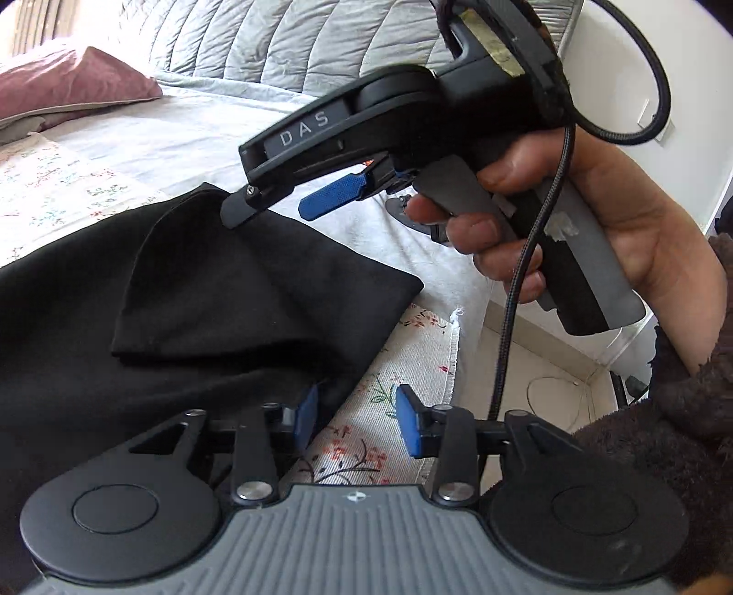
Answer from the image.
### Find the distance between the surface at (444,185) and the camera. Answer in cm.
14.2 centimetres

### the depth at the surface at (341,201)? Answer in cm.
22.7 centimetres

### which of the surface at (315,375) and the surface at (472,470) does the camera see from farther away
the surface at (315,375)

### What depth would a depth sensor at the camera report for the surface at (500,429)? Answer in cm.
9.0 centimetres

